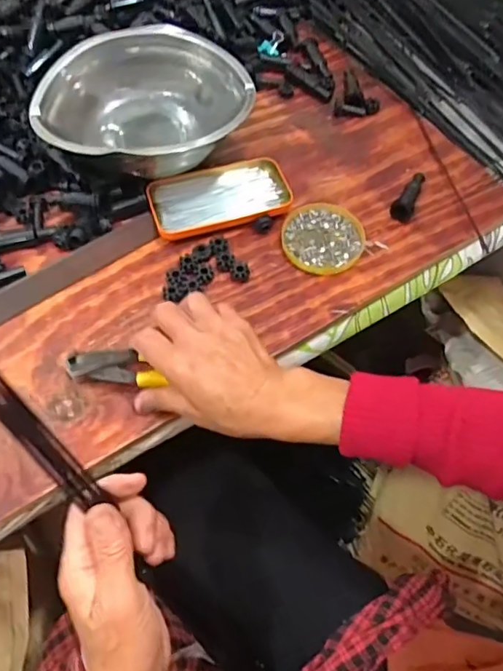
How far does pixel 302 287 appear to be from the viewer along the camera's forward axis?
52.9 centimetres

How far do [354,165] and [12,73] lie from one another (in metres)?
0.425

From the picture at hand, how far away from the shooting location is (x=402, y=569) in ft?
3.404

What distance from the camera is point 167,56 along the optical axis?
560 millimetres

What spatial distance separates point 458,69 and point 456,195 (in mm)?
227

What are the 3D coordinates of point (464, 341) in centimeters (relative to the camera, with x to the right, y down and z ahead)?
(32.3, 0.9, 82.0)

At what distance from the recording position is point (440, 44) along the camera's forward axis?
28.71 inches

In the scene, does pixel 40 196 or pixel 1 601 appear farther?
pixel 1 601

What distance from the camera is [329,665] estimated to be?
1.465 feet

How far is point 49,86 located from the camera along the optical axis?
55.4 cm

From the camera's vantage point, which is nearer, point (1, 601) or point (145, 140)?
point (145, 140)

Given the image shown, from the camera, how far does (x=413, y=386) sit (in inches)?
14.66

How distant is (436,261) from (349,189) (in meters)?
0.126

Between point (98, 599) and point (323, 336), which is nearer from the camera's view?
point (98, 599)

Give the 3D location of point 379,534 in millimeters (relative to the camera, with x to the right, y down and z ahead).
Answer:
(253, 393, 1066)

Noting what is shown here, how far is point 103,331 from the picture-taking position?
0.502 meters

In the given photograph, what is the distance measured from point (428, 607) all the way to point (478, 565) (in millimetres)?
581

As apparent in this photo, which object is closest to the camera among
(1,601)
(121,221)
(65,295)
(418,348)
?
(65,295)

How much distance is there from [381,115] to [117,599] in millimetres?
610

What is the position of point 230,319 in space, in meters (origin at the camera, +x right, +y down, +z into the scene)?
(-0.017, -0.013, 0.430)

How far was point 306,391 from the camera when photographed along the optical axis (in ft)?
1.268

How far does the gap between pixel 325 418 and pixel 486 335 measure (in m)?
0.466

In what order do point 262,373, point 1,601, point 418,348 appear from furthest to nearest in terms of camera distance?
1. point 418,348
2. point 1,601
3. point 262,373
